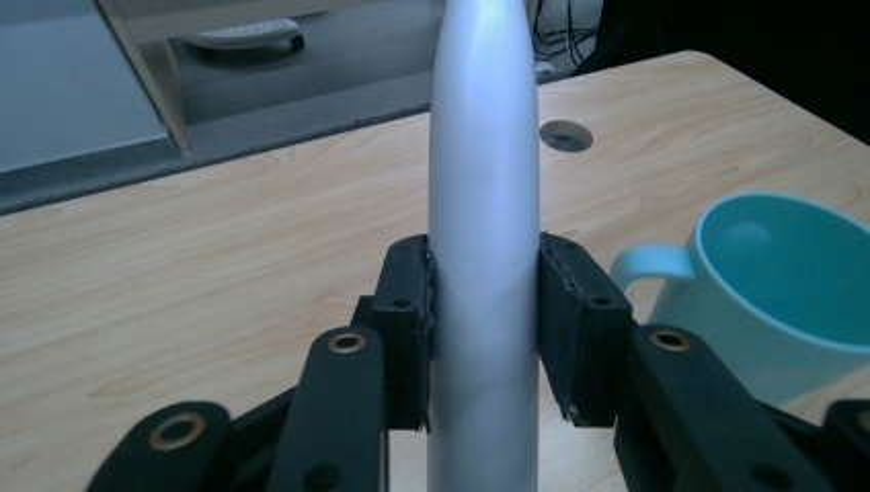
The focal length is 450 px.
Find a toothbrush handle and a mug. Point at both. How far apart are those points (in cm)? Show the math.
Toothbrush handle: at (483, 255), depth ≈ 9.1 cm
Mug: at (770, 298), depth ≈ 24.6 cm
Gap across the image ≈ 17.9 cm
Depth gap = 24.6 - 9.1 = 15.5 cm
Straight-line distance = sqrt(gap across the image^2 + depth gap^2) = sqrt(17.9^2 + 15.5^2) = 23.7 cm
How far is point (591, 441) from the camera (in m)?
0.24
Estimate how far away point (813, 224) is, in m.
0.22
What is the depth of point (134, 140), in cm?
128.3
